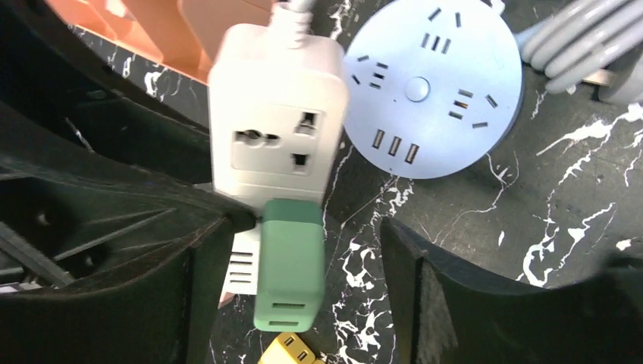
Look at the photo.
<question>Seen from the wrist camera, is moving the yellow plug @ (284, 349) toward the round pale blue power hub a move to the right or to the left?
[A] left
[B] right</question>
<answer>B</answer>
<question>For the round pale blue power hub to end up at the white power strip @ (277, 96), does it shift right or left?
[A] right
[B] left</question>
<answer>B</answer>
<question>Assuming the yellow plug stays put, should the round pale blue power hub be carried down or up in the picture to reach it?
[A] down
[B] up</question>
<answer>A</answer>
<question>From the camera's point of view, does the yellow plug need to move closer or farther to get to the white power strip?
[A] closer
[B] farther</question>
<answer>A</answer>
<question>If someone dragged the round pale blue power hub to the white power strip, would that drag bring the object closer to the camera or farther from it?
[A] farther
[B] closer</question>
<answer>B</answer>
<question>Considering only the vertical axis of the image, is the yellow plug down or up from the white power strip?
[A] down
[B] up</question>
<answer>A</answer>
